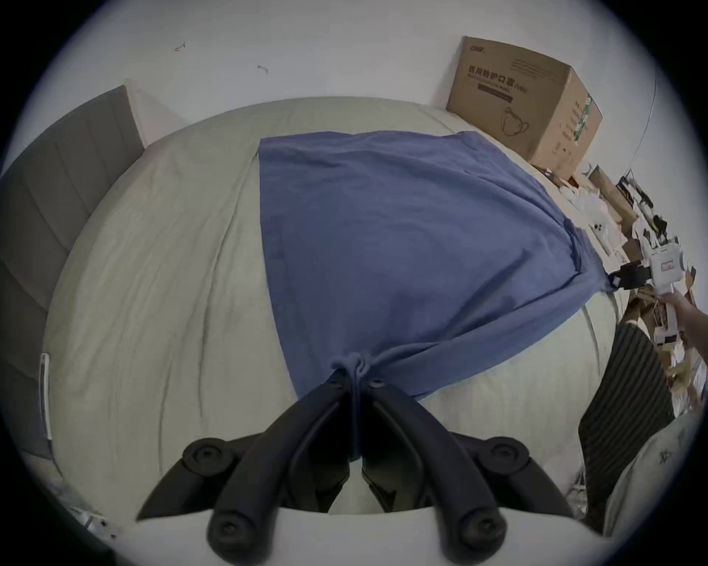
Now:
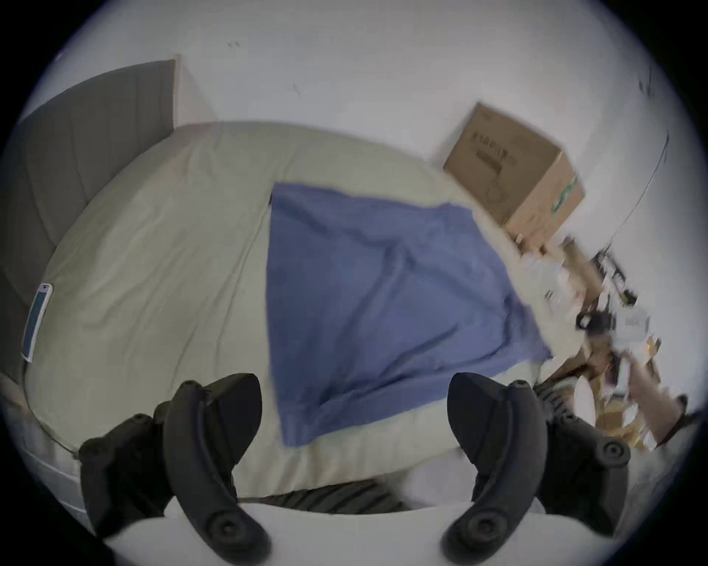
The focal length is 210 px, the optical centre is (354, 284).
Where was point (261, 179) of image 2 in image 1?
[238, 156]
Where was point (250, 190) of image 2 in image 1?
[225, 170]
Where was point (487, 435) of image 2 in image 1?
on the gripper
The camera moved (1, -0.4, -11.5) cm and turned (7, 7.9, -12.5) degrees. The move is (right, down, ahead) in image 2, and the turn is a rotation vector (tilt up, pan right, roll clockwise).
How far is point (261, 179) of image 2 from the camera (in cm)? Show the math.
Same point in image 1: (238, 156)
Lens distortion: too large to triangulate
Estimated depth ~ 42.1 cm
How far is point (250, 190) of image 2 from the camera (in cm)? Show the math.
Same point in image 1: (225, 170)
Lens distortion: too large to triangulate
Estimated depth ~ 38.4 cm
